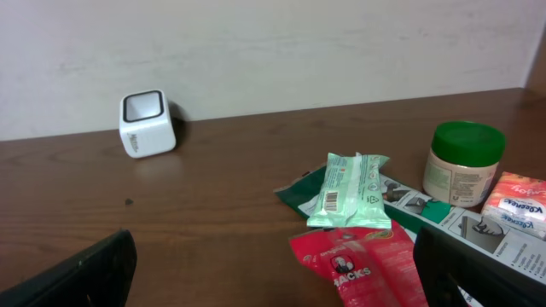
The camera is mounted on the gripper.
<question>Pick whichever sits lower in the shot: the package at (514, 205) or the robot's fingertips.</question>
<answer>The robot's fingertips are lower in the shot.</answer>
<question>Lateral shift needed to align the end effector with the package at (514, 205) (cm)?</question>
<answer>Roughly 24.6 centimetres right.</answer>
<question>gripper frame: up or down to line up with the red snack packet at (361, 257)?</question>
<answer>Shift down.</answer>
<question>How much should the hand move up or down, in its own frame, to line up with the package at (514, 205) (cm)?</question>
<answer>It's 9.2 centimetres down in the gripper's frame.</answer>
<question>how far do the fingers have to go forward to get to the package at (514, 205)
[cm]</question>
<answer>Looks like 16.0 centimetres.</answer>
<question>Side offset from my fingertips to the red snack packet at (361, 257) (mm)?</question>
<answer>That's 74 millimetres right.</answer>
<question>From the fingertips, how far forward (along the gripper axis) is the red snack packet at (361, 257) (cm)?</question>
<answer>9.8 centimetres.</answer>
